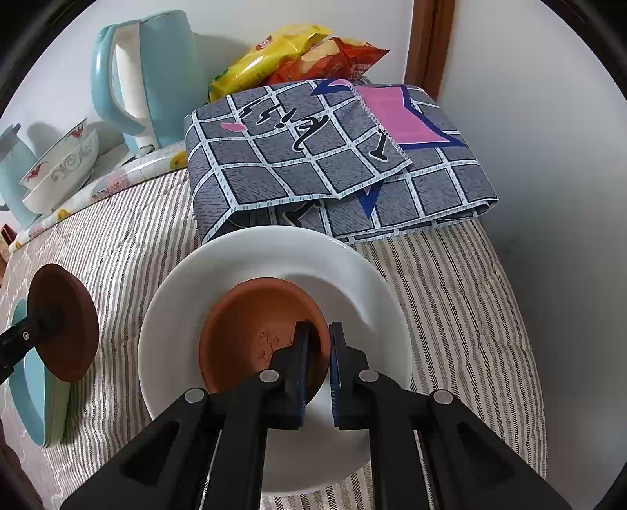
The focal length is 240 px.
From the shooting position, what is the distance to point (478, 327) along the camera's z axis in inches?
5.90

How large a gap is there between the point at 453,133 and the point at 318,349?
23.1 centimetres

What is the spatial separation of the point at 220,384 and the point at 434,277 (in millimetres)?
161

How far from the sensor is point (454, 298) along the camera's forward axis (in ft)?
0.53

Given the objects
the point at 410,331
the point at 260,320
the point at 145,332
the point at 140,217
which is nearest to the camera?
the point at 145,332

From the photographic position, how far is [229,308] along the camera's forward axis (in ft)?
0.38

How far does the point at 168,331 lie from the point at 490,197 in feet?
0.79

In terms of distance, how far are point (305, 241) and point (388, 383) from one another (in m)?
0.07

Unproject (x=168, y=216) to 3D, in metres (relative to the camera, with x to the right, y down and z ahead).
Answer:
(-0.147, -0.050, 0.201)

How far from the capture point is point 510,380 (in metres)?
0.13

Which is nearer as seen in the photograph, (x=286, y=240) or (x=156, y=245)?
(x=286, y=240)

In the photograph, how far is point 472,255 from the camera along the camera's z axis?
0.18m

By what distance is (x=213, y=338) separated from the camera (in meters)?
0.11

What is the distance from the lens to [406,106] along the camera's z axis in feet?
0.62

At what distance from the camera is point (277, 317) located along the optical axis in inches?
4.76

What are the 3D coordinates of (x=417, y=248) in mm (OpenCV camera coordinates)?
(79, -15, 181)
